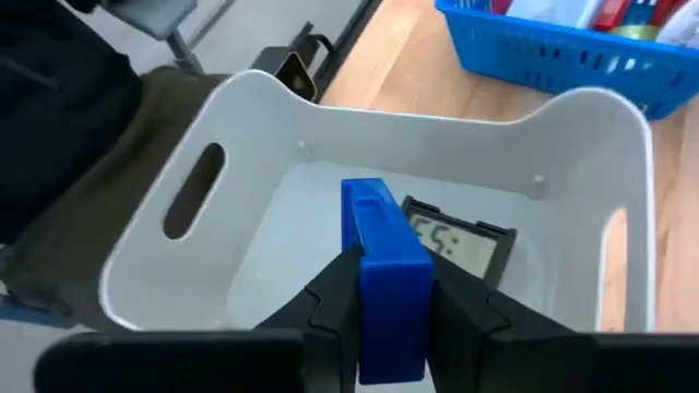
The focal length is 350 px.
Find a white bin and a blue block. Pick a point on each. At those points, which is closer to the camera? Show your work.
White bin: pixel (537, 175), depth ≈ 17.7 cm
Blue block: pixel (397, 269), depth ≈ 7.7 cm
Compare the depths: 7.7 < 17.7
Answer: blue block
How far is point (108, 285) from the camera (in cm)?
14.6
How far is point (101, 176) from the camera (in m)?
0.522
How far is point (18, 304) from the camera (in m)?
0.566
